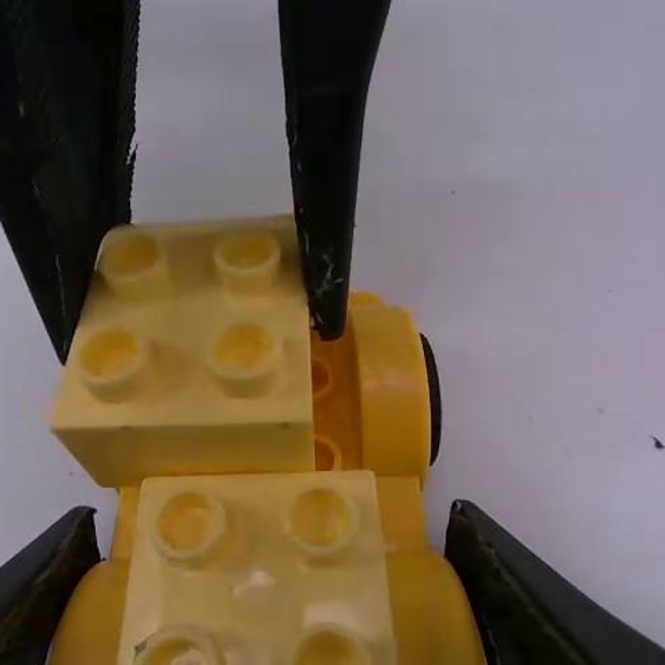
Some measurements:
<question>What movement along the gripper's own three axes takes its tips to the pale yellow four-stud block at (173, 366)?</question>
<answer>13 millimeters to the left / 39 millimeters up / 8 millimeters back</answer>
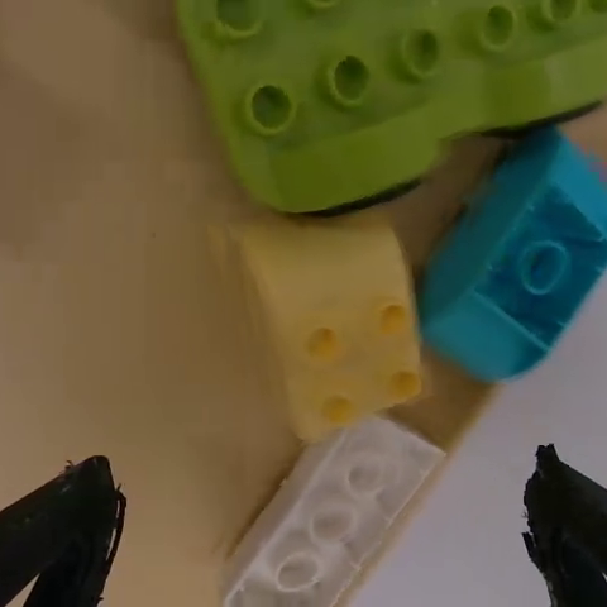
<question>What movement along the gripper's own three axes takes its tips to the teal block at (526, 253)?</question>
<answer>48 millimeters to the right / 34 millimeters up / 39 millimeters forward</answer>
